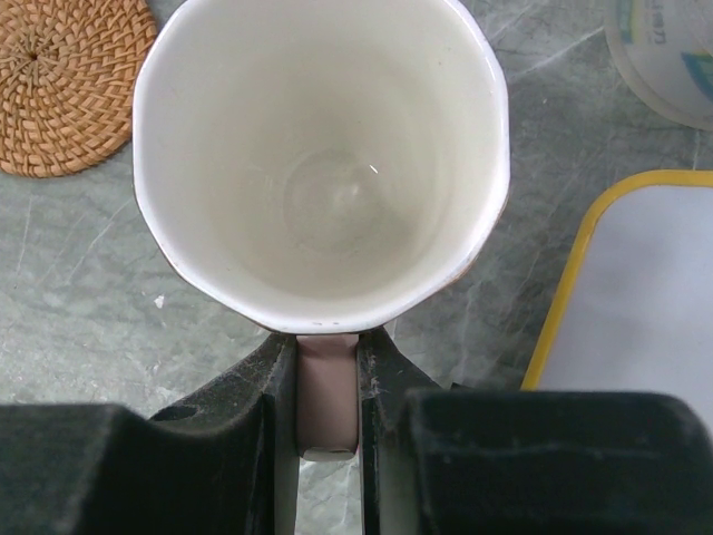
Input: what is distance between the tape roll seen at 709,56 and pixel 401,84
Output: 14 cm
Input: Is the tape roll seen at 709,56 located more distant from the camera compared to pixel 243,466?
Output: yes
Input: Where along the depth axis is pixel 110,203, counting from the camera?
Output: 22 cm
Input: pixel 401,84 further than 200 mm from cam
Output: no
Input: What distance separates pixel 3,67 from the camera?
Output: 21 cm
